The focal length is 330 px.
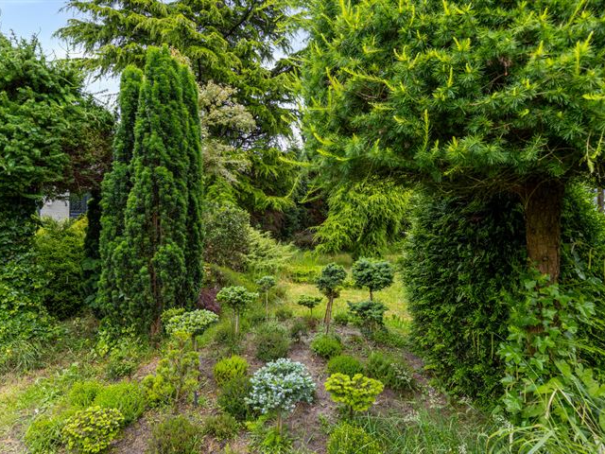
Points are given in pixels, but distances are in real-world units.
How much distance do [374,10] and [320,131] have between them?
0.62 metres

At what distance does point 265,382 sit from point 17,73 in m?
4.22

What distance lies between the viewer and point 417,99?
1462 mm

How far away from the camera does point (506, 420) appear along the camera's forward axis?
82.4 inches

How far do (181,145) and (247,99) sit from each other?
308 inches

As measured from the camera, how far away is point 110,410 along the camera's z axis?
225 cm

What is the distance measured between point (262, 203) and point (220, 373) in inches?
331

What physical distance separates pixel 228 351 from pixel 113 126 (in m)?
3.28

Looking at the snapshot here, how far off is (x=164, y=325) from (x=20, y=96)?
119 inches

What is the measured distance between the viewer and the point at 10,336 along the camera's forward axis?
3437 mm

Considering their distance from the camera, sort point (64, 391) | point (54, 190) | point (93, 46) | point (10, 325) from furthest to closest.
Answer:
point (93, 46) → point (54, 190) → point (10, 325) → point (64, 391)

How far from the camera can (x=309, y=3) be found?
6.60 feet

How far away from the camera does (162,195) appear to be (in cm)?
368

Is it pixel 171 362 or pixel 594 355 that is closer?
pixel 594 355

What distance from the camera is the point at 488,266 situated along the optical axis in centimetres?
265

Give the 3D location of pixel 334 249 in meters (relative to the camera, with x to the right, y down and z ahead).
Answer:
(0.93, 0.65, 9.60)

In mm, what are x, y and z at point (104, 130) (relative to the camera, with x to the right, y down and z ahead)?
(-2573, -1258, 4223)

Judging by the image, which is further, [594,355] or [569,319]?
[594,355]

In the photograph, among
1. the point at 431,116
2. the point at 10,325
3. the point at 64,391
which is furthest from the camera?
the point at 10,325

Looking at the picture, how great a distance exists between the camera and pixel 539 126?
4.50 ft

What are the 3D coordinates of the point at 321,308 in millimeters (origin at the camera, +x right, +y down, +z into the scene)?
(309, 1311, 5245)

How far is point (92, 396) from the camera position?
2.61 metres
